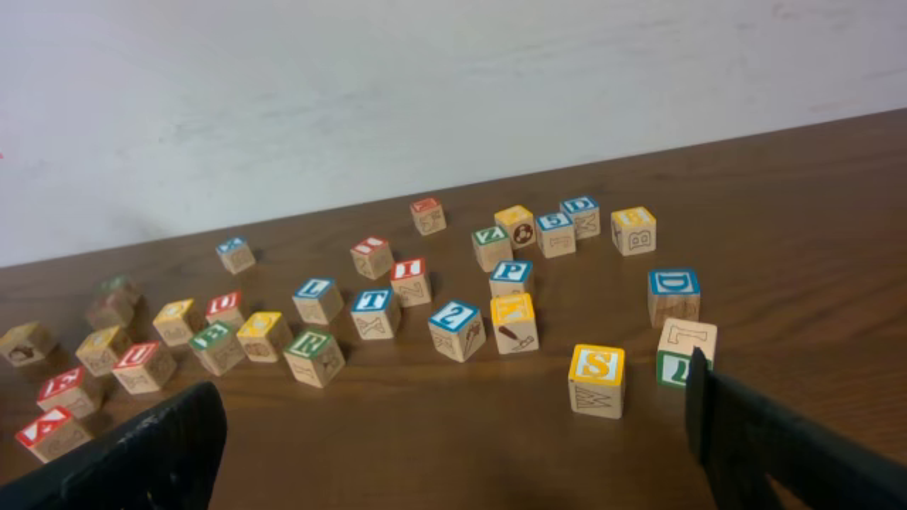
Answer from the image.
[request] Would a robot that believes the red-faced cube at pixel (411,284) is further right than the block at pixel (597,381) in this view be mistaken?
[reply] Yes
[request] Measuring how far the block at pixel (597,381) is from the red-faced cube at pixel (411,284), with the tape's end hooked on the red-faced cube at pixel (411,284), which way does the tape run across the photo: left or right?
[reply] Right
